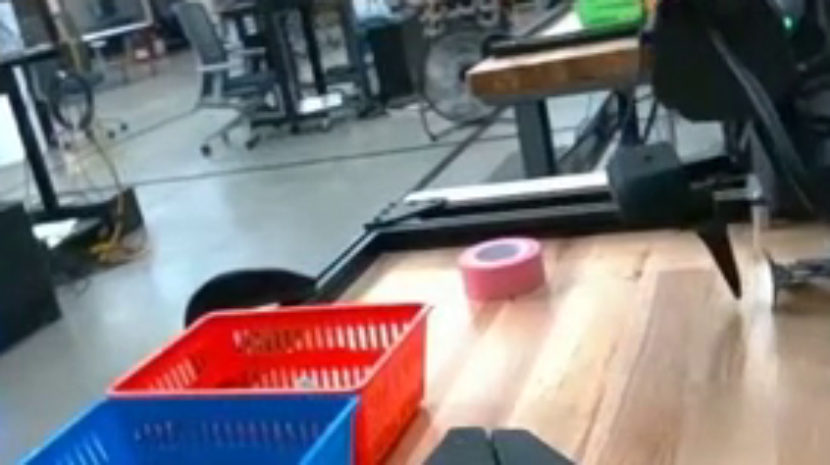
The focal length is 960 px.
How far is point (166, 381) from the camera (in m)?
0.544
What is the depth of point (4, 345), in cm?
355.3
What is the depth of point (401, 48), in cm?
528.9
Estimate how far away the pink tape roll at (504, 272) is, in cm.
67.2
